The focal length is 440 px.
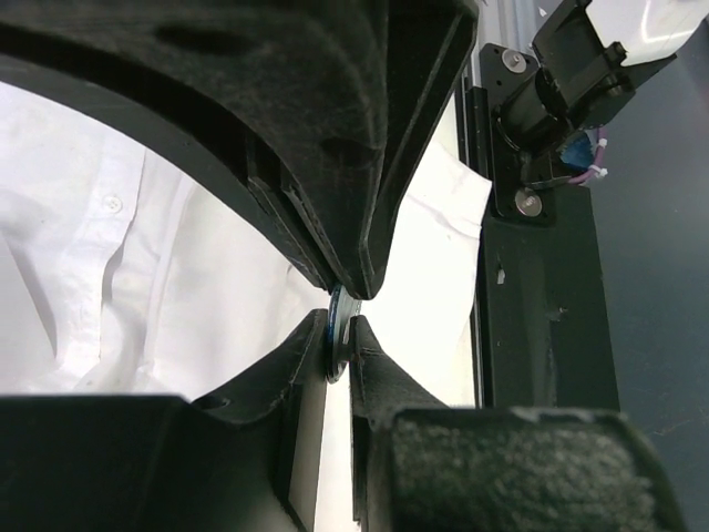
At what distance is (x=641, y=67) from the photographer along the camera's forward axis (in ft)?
0.963

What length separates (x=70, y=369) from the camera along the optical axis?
0.256 m

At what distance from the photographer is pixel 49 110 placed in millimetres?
296

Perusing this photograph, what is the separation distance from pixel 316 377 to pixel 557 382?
0.349 meters

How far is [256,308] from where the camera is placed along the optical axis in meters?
0.285

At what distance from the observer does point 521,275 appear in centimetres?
39.3

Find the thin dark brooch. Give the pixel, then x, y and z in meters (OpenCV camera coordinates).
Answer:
(335,353), at (-0.004, 0.019, 0.103)

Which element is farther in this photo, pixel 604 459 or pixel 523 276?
pixel 523 276

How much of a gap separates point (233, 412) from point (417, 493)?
4.2cm

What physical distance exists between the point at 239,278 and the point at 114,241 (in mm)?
85

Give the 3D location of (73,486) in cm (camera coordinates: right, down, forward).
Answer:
(-1.9, 1.5, 3.0)

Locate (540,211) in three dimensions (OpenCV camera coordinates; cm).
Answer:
(17.9, -5.7, 41.4)

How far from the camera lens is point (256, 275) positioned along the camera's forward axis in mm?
294

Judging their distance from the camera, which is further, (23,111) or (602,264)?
(602,264)

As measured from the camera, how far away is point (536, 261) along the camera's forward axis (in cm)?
40.2

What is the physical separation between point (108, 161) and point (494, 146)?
0.328 metres

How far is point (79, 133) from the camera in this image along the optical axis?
0.298 metres
